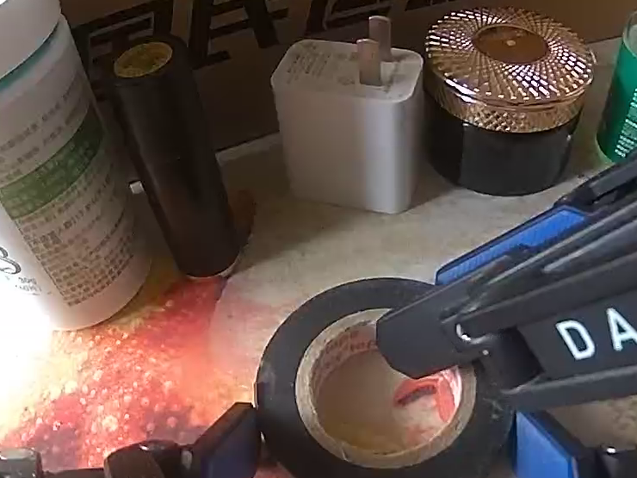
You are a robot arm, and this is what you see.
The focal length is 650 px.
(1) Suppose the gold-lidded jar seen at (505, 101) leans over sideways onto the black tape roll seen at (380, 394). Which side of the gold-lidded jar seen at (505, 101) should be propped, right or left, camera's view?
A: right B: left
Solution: B
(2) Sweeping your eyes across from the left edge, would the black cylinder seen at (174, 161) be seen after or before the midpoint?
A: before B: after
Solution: A
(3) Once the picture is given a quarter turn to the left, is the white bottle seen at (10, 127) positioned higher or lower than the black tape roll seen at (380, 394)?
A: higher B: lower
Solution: B
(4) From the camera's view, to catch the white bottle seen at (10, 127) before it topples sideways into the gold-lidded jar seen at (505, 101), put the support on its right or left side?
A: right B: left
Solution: A
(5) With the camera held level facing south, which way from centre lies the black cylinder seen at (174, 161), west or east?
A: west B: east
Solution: B
